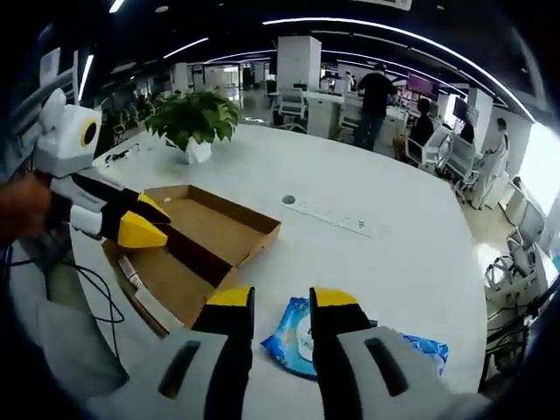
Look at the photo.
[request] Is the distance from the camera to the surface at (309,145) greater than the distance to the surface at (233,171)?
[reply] yes
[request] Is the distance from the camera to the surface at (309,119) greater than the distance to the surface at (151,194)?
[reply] yes
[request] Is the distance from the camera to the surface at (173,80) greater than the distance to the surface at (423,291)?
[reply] yes
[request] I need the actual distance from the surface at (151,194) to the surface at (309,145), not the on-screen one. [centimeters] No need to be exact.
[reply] Taking depth into account, the surface at (151,194) and the surface at (309,145) are 71 cm apart.
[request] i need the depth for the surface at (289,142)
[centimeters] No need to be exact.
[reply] In this image, the depth of the surface at (289,142) is roughly 88 cm.
